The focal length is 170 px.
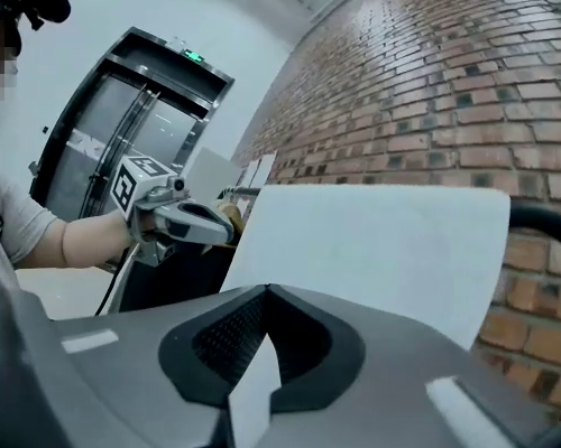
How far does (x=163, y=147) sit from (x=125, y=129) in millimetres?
632

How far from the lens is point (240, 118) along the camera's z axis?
7.286ft

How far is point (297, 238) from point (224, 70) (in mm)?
3009

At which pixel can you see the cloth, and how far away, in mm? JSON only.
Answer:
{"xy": [373, 244], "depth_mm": 163}

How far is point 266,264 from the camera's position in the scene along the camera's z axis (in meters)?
0.296

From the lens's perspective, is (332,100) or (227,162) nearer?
(332,100)

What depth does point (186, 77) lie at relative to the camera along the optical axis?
170.8 cm

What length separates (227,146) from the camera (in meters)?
2.214

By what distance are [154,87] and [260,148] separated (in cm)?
208.8

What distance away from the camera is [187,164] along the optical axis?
2004 millimetres

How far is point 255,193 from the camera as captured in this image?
47.8cm

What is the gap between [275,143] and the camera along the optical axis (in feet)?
3.551

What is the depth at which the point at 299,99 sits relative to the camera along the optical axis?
3.462 feet

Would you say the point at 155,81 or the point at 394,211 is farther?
the point at 155,81

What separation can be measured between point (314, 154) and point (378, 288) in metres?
0.647

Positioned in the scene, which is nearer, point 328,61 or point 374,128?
point 374,128

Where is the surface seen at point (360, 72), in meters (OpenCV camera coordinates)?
(0.398, -0.707, 0.584)

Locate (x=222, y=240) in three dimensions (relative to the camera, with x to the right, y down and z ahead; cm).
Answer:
(-7.3, 2.2, 21.0)
